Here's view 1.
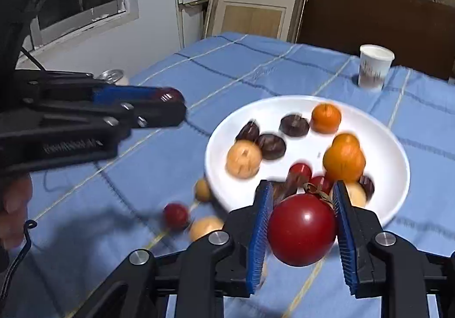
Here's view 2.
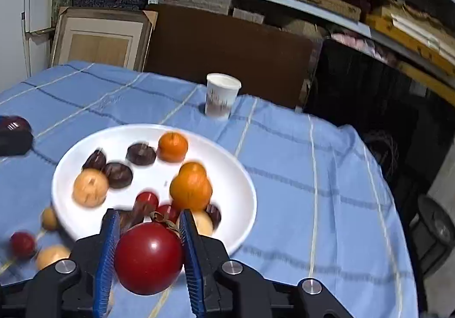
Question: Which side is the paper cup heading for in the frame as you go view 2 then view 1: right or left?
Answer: right

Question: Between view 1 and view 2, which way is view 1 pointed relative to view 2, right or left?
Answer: left

